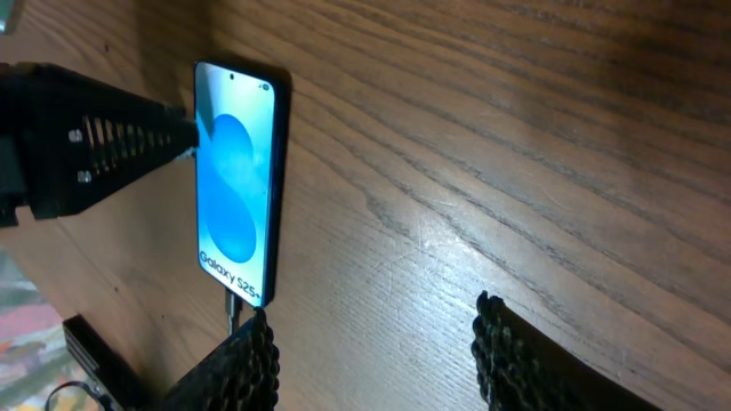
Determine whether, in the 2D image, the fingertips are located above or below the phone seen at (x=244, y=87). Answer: below
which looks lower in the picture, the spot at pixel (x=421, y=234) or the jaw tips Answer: the jaw tips
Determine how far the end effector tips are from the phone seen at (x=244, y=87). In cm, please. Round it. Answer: 16 cm
